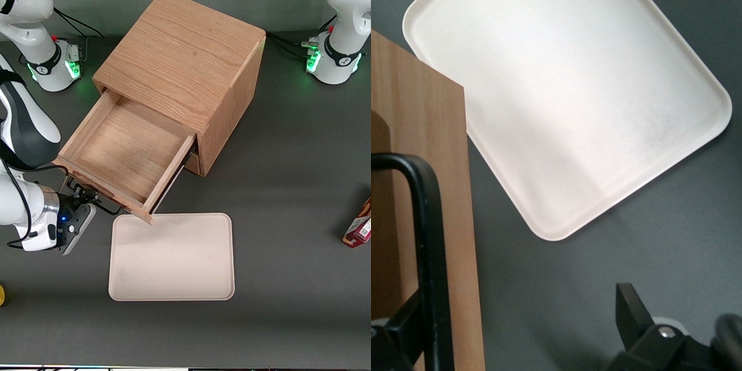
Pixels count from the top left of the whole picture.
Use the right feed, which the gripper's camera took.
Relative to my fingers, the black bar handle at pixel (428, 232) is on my left.
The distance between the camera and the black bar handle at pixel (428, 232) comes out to 12.1 centimetres.
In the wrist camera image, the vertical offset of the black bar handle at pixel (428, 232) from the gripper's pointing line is 3.8 centimetres up.
